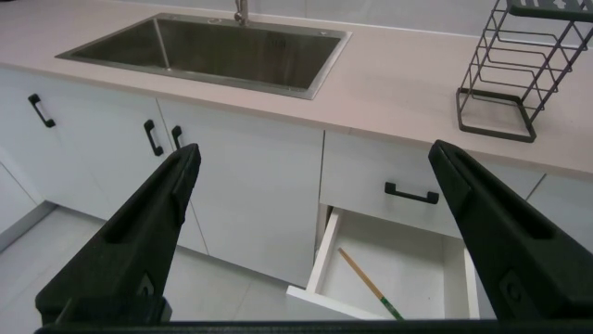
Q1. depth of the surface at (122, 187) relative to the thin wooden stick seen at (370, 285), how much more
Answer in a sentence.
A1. The surface at (122, 187) is farther from the camera than the thin wooden stick seen at (370, 285) by 0.200 metres.

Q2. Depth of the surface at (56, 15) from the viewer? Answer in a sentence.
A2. The surface at (56, 15) appears at a camera distance of 1.034 metres.

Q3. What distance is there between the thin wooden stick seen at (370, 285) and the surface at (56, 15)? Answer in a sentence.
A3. Between the thin wooden stick seen at (370, 285) and the surface at (56, 15), the distance is 1.319 metres.

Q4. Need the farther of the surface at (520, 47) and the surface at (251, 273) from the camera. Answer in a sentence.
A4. Of the pair the surface at (520, 47) and the surface at (251, 273), the one farther out is the surface at (251, 273).

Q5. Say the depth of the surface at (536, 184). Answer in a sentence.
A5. The camera is separated from the surface at (536, 184) by 0.511 metres.

